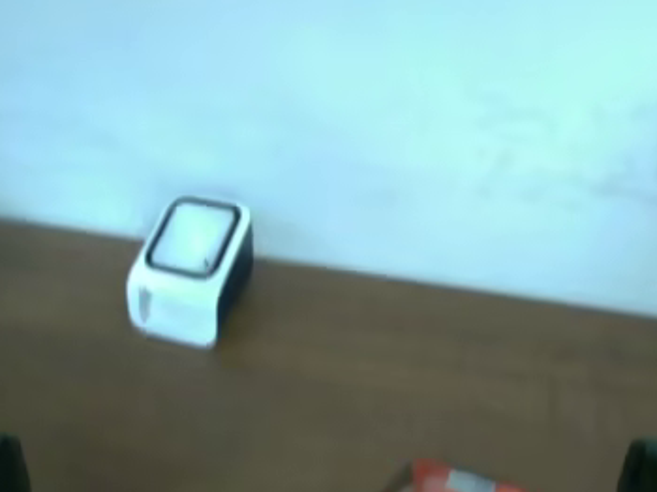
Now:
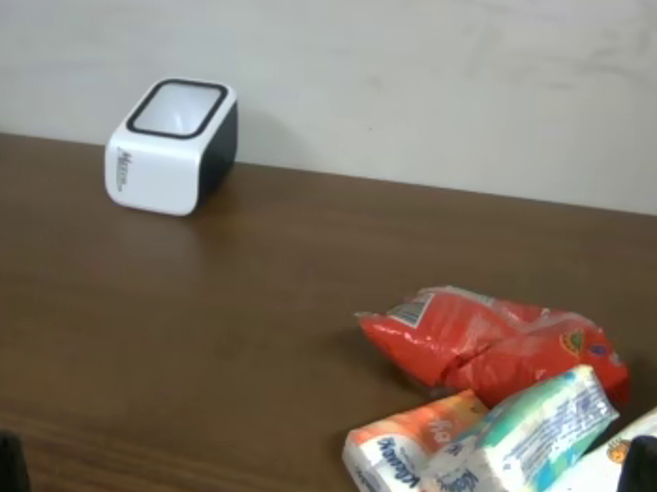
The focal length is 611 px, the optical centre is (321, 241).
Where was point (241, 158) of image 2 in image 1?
[259, 258]
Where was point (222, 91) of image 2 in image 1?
[236, 212]
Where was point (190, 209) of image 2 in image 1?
[210, 342]
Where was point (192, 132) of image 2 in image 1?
[209, 268]
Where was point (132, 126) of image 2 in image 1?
[151, 261]
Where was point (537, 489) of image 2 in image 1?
out of view
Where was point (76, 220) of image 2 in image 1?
[105, 355]
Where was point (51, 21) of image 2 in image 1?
[65, 127]
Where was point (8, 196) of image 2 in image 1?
[40, 320]
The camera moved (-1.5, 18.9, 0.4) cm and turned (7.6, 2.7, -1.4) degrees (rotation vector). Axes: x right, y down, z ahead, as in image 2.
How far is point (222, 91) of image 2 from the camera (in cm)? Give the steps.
Same point in image 1: (236, 212)
Lens distortion: small
With the camera's turn undone = (236, 212) rotated by (-7.6, -2.7, 1.4) degrees = (206, 291)
Parallax in y = 291 - 91 = 200 px
Pixels from centre = 291 - 241 = 50 px
Depth = (focal length * move down - pixels from centre * move ahead) / parallax = (611 * 18.9 - 50 * 0.4) / 200 = (11547.9 - 20) / 200 = 11527.9 / 200 = 57.6 cm
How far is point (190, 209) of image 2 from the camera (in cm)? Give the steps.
Same point in image 1: (210, 342)
Lens distortion: small
With the camera's turn undone = (210, 342) rotated by (-7.6, -2.7, 1.4) degrees = (172, 426)
Parallax in y = 426 - 209 = 217 px
Pixels from centre = 426 - 241 = 185 px
Depth = (focal length * move down - pixels from centre * move ahead) / parallax = (611 * 18.9 - 185 * 0.4) / 217 = (11547.9 - 74) / 217 = 11473.9 / 217 = 52.9 cm
